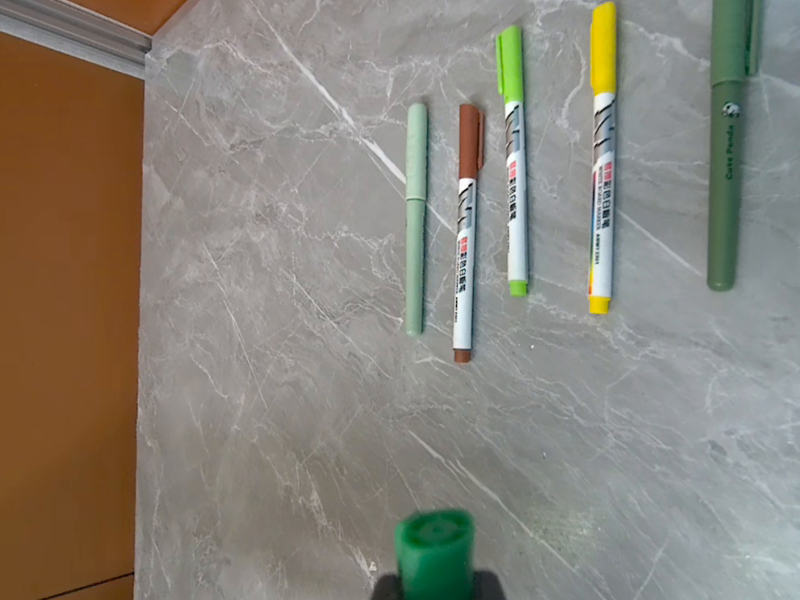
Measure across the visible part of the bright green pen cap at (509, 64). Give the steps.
Physical size ≈ 4.0 cm
Edge pixels: (508, 27), (510, 101)
Apparent size = √((510 − 508)² + (101 − 27)²) = 74 px
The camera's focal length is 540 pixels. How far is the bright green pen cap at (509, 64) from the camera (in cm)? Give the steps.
Distance from the camera = focal length × physical size / apparent size = 540 × 4.0 / 74 = 29.2 cm
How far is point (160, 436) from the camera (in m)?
0.59
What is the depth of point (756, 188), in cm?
22.7
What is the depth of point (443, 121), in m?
0.35
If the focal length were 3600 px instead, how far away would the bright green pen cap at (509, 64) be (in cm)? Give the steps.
Distance from the camera = focal length × physical size / apparent size = 3600 × 4.0 / 74 = 194.6 cm
